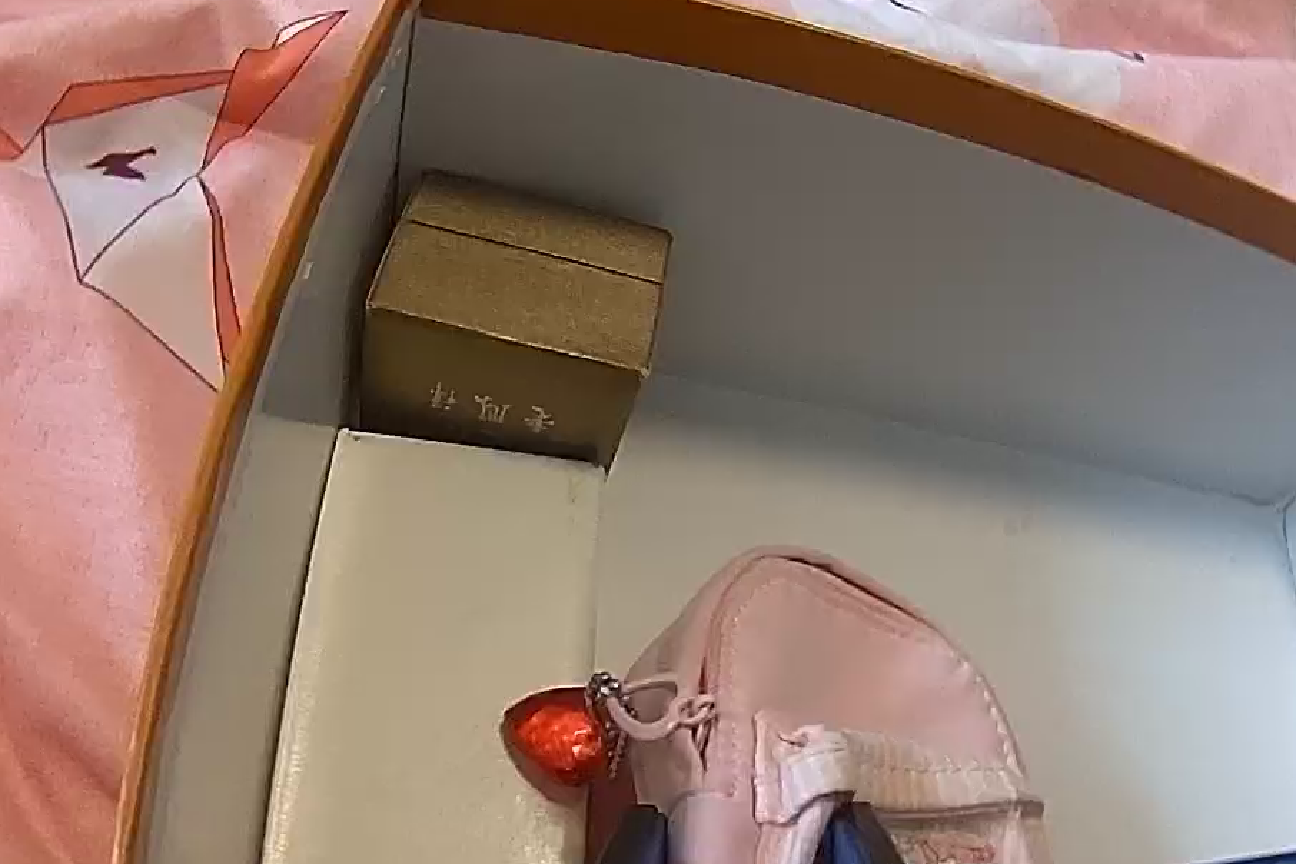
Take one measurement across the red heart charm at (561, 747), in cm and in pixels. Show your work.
Physical size ≈ 1.8 cm
Edges: (535, 694), (580, 786)
Size in pixels = sqrt((580 - 535)^2 + (786 - 694)^2) = 102 px
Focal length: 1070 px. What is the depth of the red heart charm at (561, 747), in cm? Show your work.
Distance from the camera = focal length * physical size / size in pixels = 1070 * 1.8 / 102 = 18.9 cm
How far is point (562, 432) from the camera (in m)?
0.21
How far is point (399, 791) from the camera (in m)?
0.17
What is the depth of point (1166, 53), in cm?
37.5
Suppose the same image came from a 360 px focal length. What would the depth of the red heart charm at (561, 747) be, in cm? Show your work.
Distance from the camera = focal length * physical size / size in pixels = 360 * 1.8 / 102 = 6.4 cm
